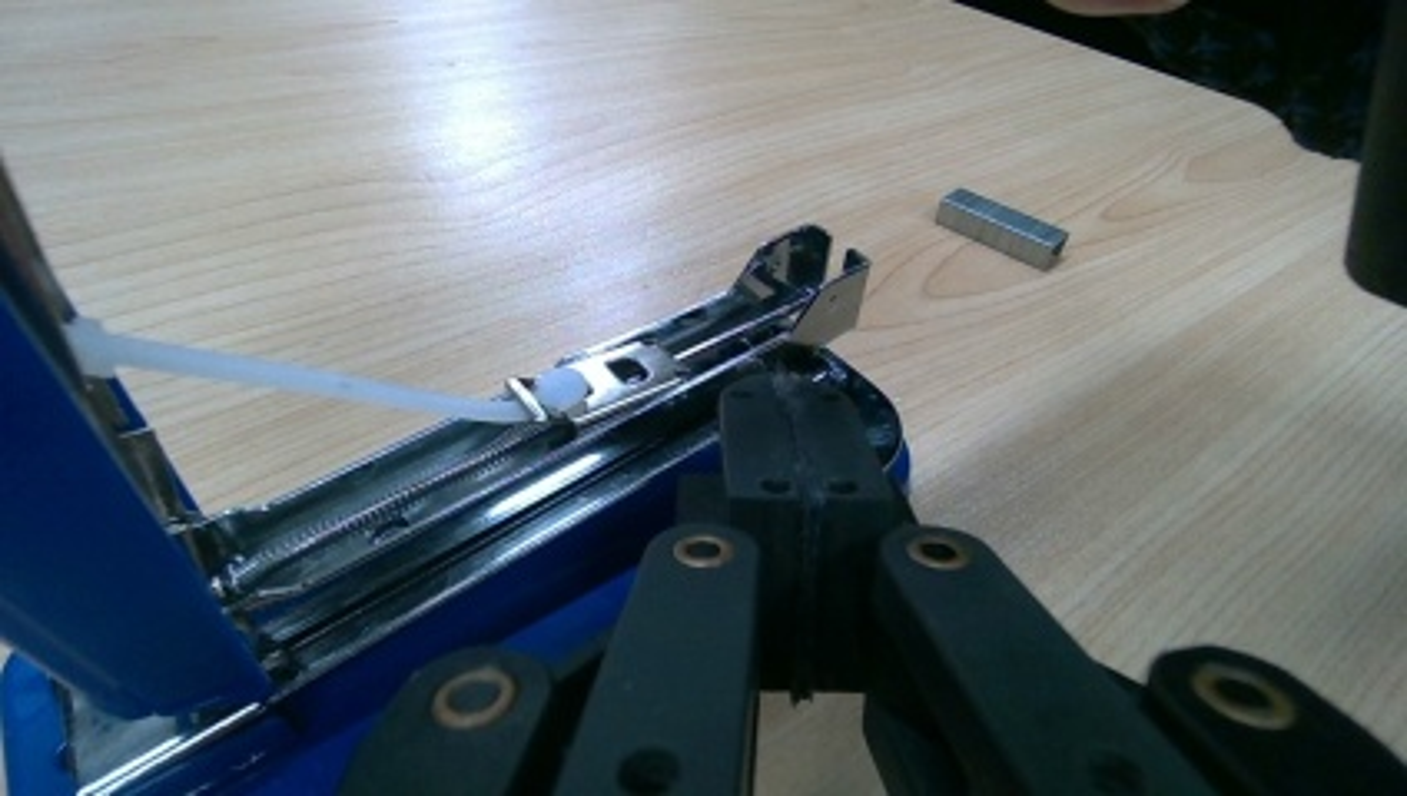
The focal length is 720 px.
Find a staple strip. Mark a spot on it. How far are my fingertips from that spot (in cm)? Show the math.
Where the fingertips would meet: at (765, 446), depth ≈ 11.4 cm
Staple strip: at (973, 217), depth ≈ 21.1 cm
Ahead = object depth - fingertip depth = 21.1 - 11.4 = 9.7 cm
Right of the fingertips ≈ 6.9 cm
Down from the fingertips ≈ -6.1 cm
Distance = sqrt(ahead^2 + right^2 + down^2) = sqrt(9.7^2 + 6.9^2 + (-6.1)^2) = 13.4 cm
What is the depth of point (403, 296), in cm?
17.2
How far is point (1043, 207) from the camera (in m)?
0.233
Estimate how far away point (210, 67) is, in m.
0.268
